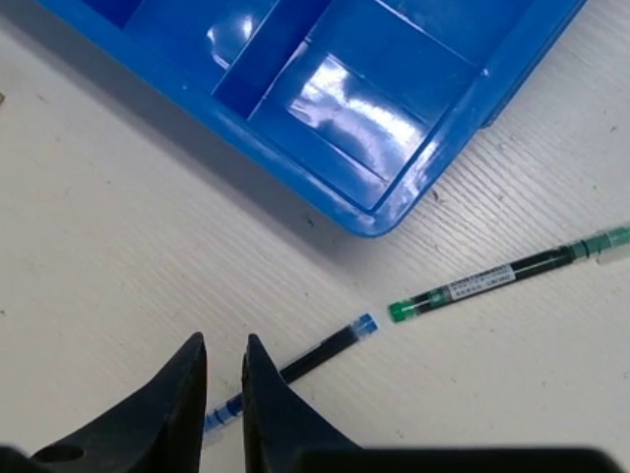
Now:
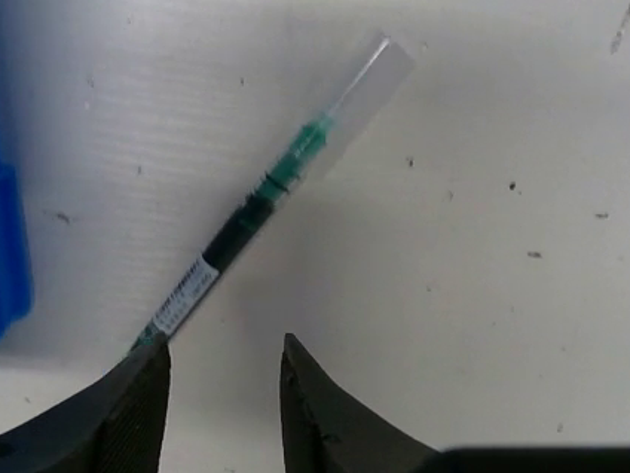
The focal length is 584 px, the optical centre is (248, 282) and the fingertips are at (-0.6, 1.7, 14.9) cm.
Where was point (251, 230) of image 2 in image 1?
[552, 266]
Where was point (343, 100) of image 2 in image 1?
out of view
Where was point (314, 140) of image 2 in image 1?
[624, 237]
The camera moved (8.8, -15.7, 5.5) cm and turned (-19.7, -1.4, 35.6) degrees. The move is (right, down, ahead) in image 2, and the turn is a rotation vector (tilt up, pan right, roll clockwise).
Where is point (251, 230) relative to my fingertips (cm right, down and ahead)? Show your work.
In image 1: (552, 266)
Lens distortion: small
With the camera's turn undone = (552, 266) rotated by (19.7, 1.4, -35.6) degrees = (469, -147)
Shift in y = -147 - 230 = -377 px
Pixels from centre = -147 - 282 = -429 px
Depth = (focal length * move down - pixels from centre * move ahead) / shift = (584 * (-15.7) - (-429) * 5.5) / (-377) = (-9168.8 - (-2359.5)) / (-377) = -6809.3 / (-377) = 18.1 cm
Right of the camera = (x - centre x) * depth / focal length = (251 - 248) * 18.1 / 584 = 0.1 cm
Down from the camera = (y - centre y) * depth / focal length = (230 - 282) * 18.1 / 584 = -1.6 cm
Offset = (right, down, depth) - fingertips = (0.1, -1.6, 18.1) - (-0.6, 1.7, 14.9) = (0.7, -3.3, 3.2) cm
Is that point where the fingertips would close? no
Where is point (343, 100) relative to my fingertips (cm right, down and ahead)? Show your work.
In image 1: out of view, so can't triangulate
Estimated depth ≈ 16.6 cm
Right of the camera = (x - centre x) * depth / focal length = (343 - 248) * 16.6 / 584 = 2.7 cm
Down from the camera = (y - centre y) * depth / focal length = (100 - 282) * 16.6 / 584 = -5.2 cm
Offset = (right, down, depth) - fingertips = (2.7, -5.2, 16.6) - (-0.6, 1.7, 14.9) = (3.3, -6.9, 1.7) cm
Is that point where the fingertips would close? no
